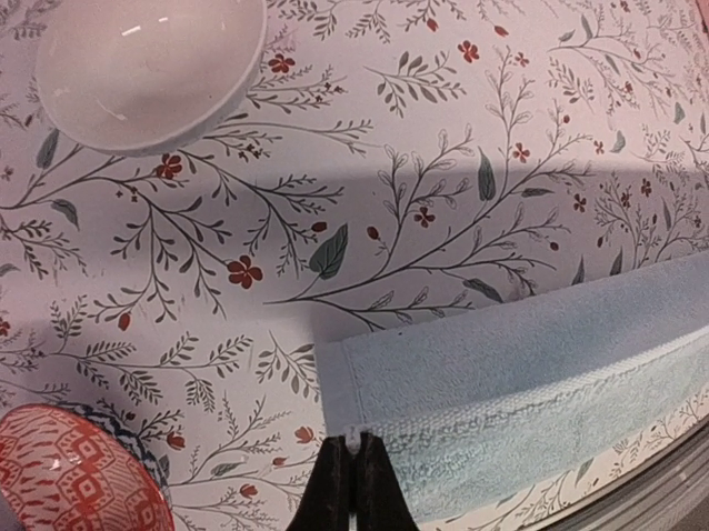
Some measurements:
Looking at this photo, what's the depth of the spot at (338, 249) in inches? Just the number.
8.4
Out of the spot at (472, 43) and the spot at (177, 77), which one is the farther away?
spot at (472, 43)
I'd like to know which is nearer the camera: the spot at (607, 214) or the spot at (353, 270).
spot at (353, 270)
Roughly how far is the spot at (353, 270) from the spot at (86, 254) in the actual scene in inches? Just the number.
6.4
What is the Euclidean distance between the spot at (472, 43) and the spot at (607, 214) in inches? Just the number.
6.5
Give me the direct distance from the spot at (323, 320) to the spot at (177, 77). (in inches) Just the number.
6.5
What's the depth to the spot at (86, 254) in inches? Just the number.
7.3
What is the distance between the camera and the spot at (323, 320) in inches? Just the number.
8.4
